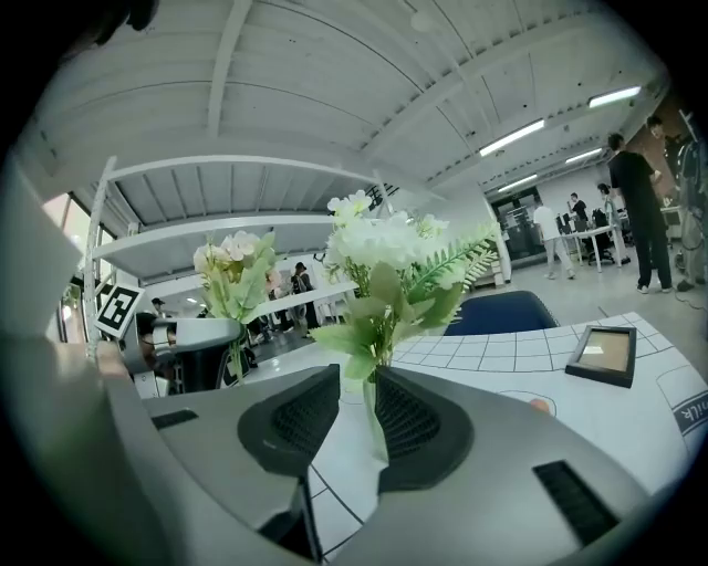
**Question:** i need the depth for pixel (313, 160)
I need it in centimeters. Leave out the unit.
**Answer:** 184.6

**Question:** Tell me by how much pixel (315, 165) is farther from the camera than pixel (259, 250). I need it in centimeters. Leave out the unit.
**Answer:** 76.9

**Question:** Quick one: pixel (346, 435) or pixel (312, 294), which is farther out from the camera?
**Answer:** pixel (312, 294)

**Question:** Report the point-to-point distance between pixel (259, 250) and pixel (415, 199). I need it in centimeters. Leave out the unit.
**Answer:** 509.0

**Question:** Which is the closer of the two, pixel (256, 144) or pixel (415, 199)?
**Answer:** pixel (256, 144)

